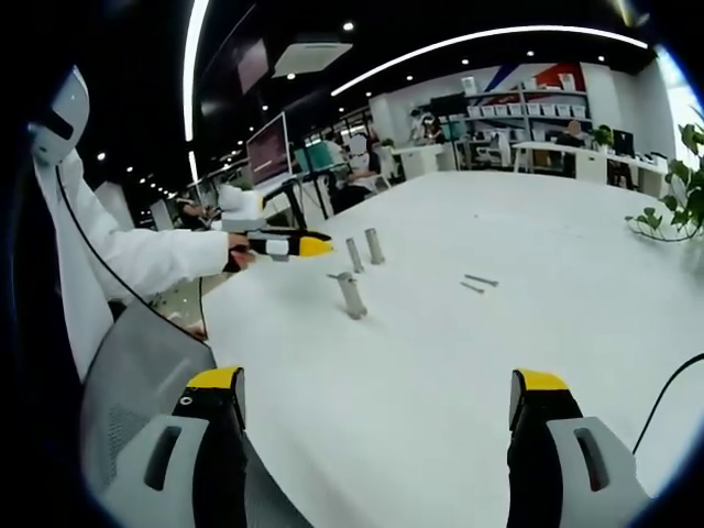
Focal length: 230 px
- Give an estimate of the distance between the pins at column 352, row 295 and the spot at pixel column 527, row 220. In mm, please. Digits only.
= 419
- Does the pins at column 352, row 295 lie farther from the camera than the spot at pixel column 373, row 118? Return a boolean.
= False
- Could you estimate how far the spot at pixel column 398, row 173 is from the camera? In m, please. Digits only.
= 3.557
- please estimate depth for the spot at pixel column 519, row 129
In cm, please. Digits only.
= 340.6
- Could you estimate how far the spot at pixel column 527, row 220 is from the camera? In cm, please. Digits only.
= 42.0
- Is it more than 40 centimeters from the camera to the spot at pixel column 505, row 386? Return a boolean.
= False
